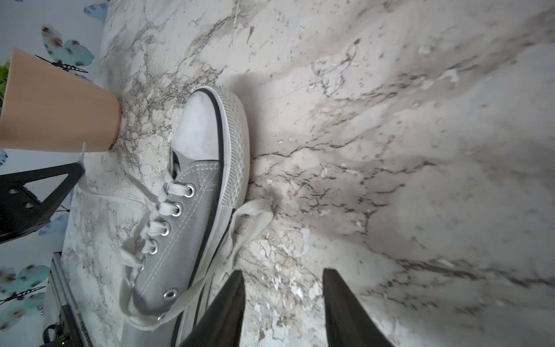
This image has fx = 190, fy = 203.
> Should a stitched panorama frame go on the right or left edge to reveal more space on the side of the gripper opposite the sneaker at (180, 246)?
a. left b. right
b
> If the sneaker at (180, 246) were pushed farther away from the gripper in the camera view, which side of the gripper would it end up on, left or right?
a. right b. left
b
